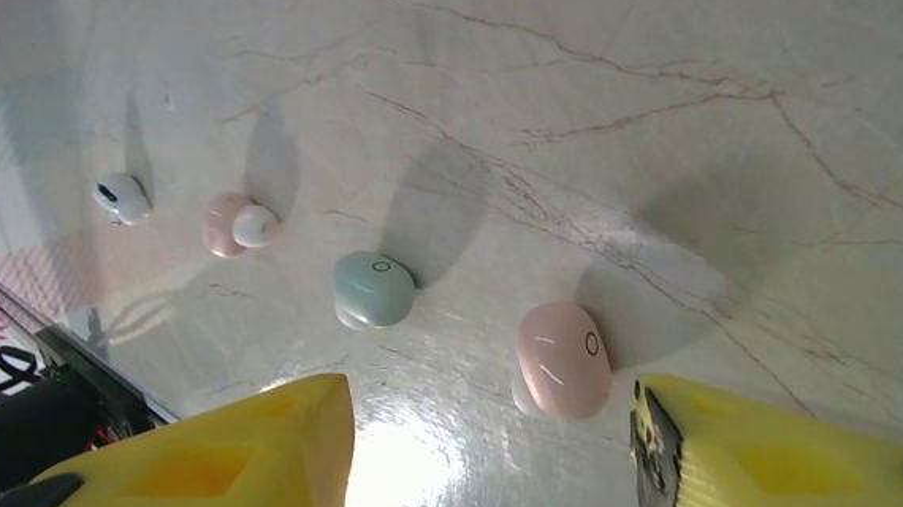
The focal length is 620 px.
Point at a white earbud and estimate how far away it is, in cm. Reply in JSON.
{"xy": [254, 228], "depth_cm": 17.8}
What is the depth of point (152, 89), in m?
0.213
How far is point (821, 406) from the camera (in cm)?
9.1
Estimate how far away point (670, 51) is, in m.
0.090
